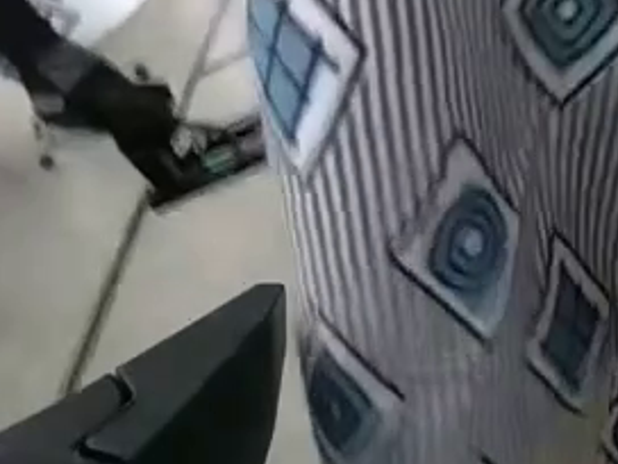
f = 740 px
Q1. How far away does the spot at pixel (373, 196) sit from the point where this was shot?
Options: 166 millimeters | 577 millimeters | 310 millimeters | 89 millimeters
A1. 89 millimeters

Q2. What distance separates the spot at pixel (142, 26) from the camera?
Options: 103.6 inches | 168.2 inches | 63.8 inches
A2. 168.2 inches

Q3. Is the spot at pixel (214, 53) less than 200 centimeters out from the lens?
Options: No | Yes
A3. No

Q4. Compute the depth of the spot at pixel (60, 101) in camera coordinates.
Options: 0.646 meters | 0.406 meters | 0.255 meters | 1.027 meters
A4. 0.646 meters

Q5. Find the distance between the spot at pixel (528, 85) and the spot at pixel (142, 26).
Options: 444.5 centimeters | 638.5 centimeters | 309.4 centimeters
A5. 444.5 centimeters

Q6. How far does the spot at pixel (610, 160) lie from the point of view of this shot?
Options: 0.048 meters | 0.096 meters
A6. 0.096 meters

